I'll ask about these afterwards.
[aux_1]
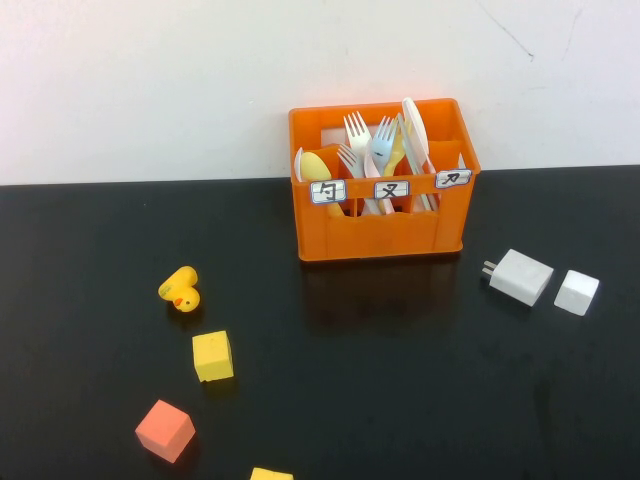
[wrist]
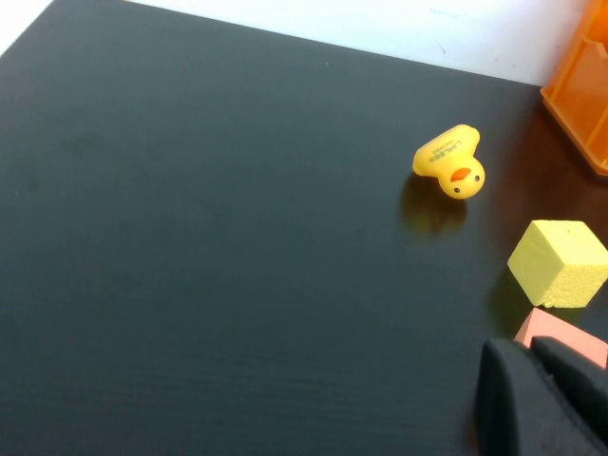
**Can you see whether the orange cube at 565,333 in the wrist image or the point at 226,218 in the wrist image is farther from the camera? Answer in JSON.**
{"result": "point at 226,218 in the wrist image"}

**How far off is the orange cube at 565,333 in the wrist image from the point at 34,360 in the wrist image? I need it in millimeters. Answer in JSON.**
{"result_mm": 232}

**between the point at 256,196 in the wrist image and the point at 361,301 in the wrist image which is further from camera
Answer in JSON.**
{"result": "point at 256,196 in the wrist image"}

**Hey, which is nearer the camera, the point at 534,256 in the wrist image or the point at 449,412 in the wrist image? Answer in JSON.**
{"result": "point at 449,412 in the wrist image"}

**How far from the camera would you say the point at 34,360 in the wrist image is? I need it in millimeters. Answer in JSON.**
{"result_mm": 238}

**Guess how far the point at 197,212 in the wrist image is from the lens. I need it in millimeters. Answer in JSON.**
{"result_mm": 331}

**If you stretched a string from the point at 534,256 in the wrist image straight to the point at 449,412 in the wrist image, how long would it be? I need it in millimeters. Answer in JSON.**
{"result_mm": 119}

